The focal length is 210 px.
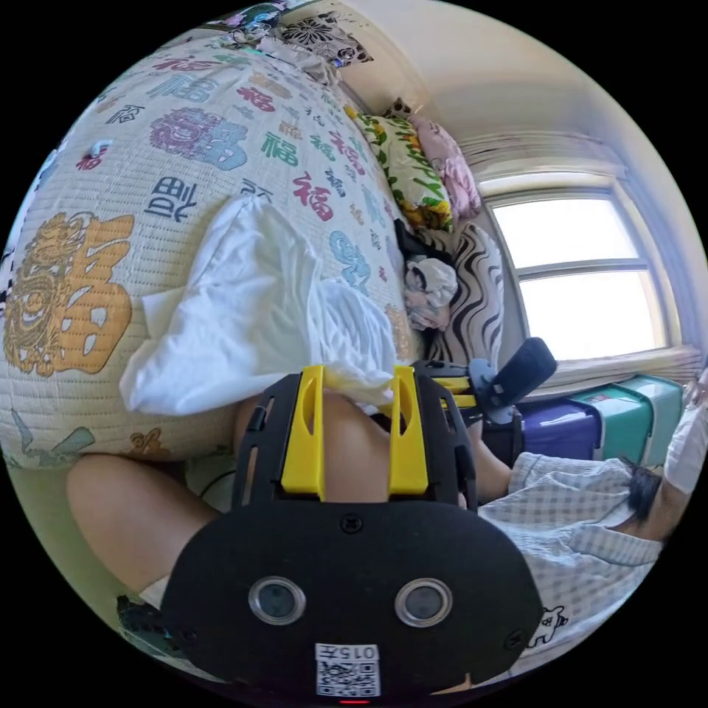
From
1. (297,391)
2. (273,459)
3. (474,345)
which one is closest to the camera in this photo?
(273,459)

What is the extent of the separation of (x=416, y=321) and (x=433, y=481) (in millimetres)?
660

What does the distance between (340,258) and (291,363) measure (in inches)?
9.40

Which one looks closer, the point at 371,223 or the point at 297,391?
the point at 297,391

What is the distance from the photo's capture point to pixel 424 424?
0.081 m

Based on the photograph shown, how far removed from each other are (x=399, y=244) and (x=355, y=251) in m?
0.374

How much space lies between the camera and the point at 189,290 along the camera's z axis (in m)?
0.145

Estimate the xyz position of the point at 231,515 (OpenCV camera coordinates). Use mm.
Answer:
(-37, 45, 44)

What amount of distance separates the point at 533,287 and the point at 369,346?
1445mm

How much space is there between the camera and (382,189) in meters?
0.699

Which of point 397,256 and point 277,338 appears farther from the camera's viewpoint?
point 397,256

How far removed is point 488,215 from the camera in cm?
104.1

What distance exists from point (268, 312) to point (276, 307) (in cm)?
1.6

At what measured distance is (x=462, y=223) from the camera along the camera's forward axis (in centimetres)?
106.7

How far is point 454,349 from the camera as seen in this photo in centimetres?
66.0

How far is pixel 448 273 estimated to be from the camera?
0.672 meters

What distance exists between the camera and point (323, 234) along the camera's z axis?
13.14 inches

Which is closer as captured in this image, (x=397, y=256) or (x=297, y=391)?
(x=297, y=391)

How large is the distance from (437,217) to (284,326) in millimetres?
1152

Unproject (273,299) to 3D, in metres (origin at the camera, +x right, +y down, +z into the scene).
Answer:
(-0.104, -0.078, 0.240)

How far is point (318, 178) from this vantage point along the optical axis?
33.4cm

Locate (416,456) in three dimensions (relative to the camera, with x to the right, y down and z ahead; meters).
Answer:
(0.022, 0.034, 0.069)

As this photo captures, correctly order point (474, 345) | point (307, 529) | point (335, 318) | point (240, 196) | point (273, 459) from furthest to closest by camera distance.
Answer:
point (474, 345)
point (335, 318)
point (240, 196)
point (273, 459)
point (307, 529)
